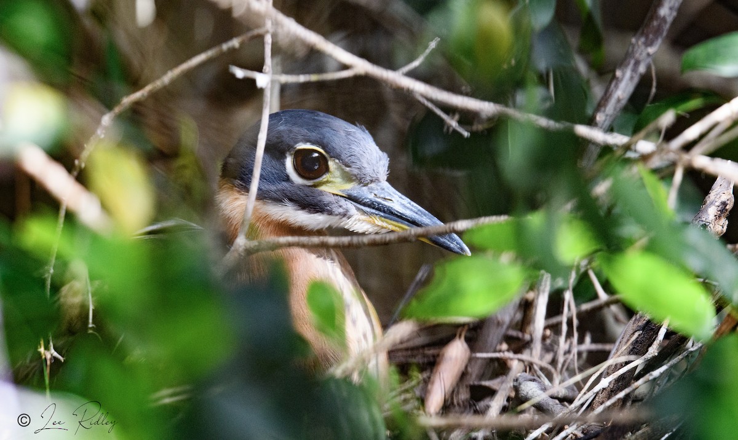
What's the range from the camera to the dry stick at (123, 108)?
346 mm
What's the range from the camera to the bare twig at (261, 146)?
322 mm
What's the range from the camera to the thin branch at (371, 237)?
287 mm
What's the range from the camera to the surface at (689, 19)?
531 mm
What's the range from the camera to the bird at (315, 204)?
411 mm
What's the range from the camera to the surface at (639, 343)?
342 mm
